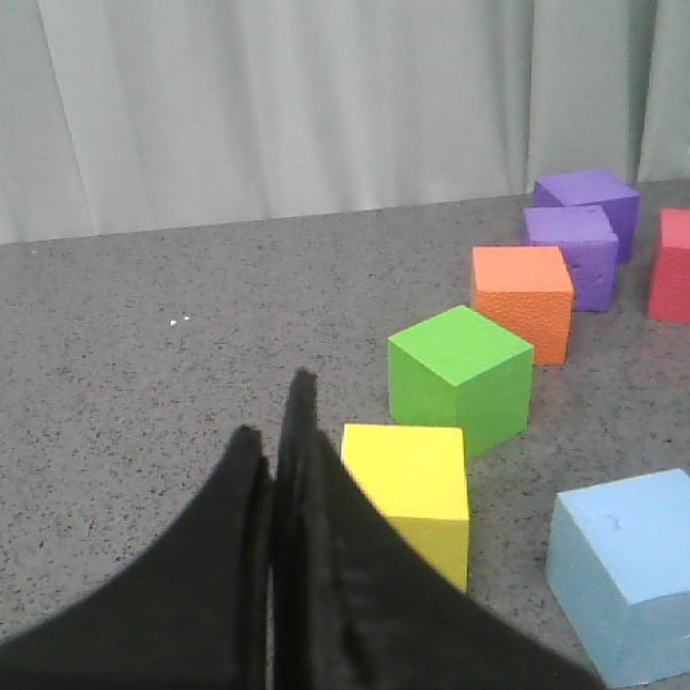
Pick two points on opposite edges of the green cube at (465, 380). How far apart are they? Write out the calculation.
Real size ≈ 9.3 cm
Edges: (388, 343), (527, 410)
Size in the image = √((527 - 388)² + (410 - 343)²) = 154 px
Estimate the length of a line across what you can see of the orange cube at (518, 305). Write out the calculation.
Real size ≈ 6.2 cm
Edges: (473, 305), (572, 305)
Size in the image = 572 - 473 = 99 px
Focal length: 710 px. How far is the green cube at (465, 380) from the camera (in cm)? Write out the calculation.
Depth = focal length × real size / size in the image = 710 × 9.3 / 154 = 42.9 cm
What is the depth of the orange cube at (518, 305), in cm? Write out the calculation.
Depth = focal length × real size / size in the image = 710 × 6.2 / 99 = 44.5 cm
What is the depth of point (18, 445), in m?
0.484
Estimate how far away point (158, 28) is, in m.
0.649
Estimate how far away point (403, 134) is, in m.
0.695
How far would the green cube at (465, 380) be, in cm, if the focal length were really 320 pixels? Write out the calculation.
Depth = focal length × real size / size in the image = 320 × 9.3 / 154 = 19.3 cm
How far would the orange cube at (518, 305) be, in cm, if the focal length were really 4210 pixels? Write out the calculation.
Depth = focal length × real size / size in the image = 4210 × 6.2 / 99 = 263.7 cm
